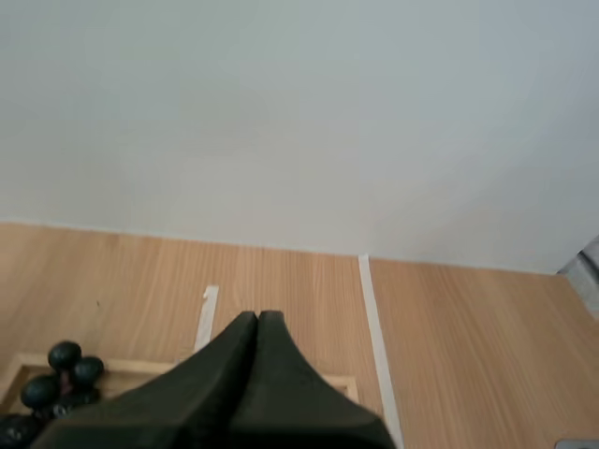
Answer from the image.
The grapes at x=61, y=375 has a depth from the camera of 25.3 cm.
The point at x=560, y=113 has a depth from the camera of 29.7 cm.
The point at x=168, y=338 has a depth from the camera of 31.9 cm.
